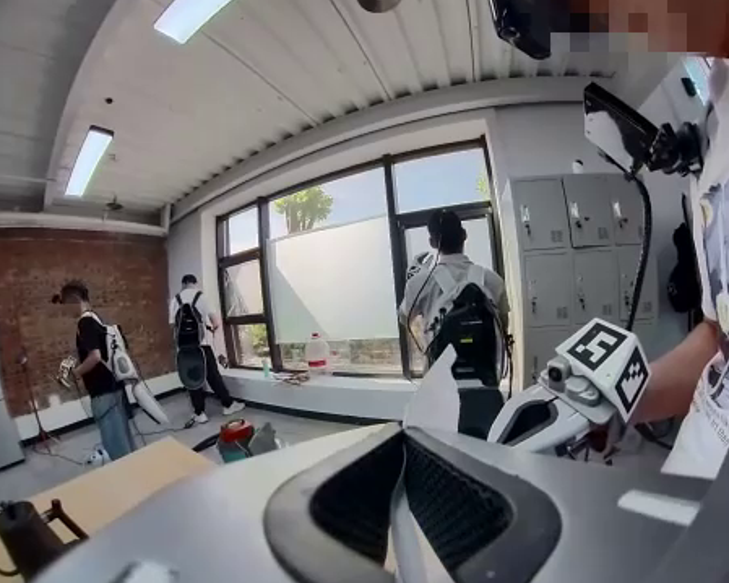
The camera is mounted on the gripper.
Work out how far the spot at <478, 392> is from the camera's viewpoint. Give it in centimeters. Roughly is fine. approx. 88cm
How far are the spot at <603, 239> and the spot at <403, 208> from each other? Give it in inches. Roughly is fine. approx. 67in
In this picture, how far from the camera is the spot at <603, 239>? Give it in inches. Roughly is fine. approx. 40in
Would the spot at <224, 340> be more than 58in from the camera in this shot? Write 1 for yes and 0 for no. 1
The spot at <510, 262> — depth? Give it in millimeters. approx. 1550mm
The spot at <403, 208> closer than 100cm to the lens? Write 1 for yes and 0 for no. 0
